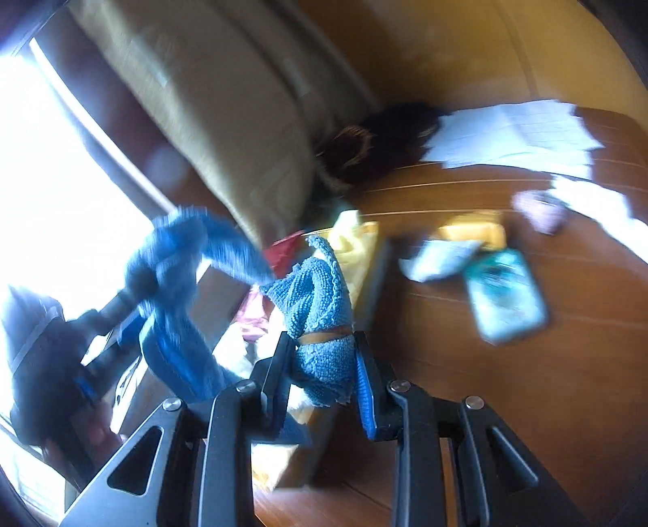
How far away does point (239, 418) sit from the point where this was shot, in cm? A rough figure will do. about 6cm
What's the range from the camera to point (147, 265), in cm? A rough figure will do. about 13cm
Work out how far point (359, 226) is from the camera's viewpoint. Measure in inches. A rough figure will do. about 11in
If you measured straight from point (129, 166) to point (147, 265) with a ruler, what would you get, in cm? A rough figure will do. about 32cm
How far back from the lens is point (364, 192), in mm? about 416mm
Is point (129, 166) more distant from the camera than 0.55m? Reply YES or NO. NO
